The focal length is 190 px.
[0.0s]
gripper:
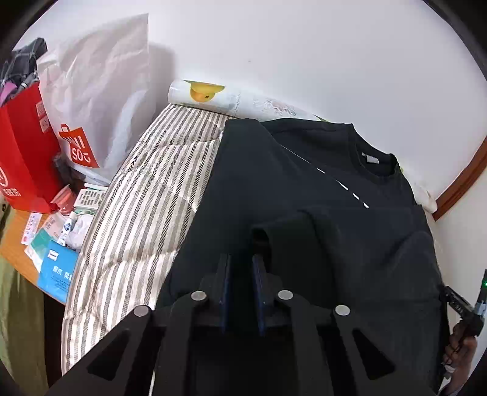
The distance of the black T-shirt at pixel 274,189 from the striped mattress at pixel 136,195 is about 13.3 centimetres.
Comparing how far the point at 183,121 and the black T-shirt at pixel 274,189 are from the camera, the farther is the point at 183,121.
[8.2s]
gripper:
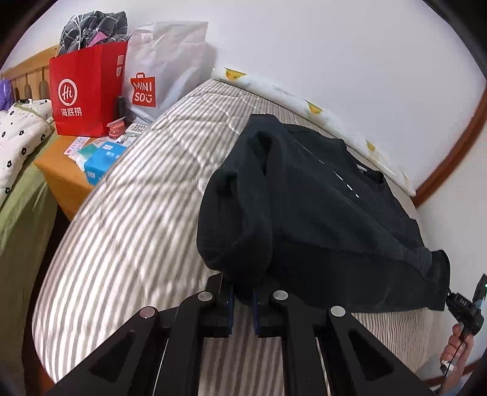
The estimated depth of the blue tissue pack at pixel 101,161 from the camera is 28.5 centimetres.
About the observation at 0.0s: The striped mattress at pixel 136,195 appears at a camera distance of 16.0 centimetres.
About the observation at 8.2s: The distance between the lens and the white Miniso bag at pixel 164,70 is 33.2 centimetres.
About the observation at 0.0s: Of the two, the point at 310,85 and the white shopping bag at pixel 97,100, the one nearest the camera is the white shopping bag at pixel 97,100.
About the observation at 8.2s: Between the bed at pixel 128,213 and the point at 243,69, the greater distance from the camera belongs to the point at 243,69.
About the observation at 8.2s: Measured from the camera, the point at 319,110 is 44.4 centimetres away.
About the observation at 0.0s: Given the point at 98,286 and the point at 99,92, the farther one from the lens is the point at 99,92.
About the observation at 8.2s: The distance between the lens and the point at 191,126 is 25.2 centimetres.
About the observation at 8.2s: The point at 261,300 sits 7.8 centimetres from the camera.
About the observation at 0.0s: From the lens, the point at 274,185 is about 17.9 centimetres away.
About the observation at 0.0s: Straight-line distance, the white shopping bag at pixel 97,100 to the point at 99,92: 1.2 centimetres.
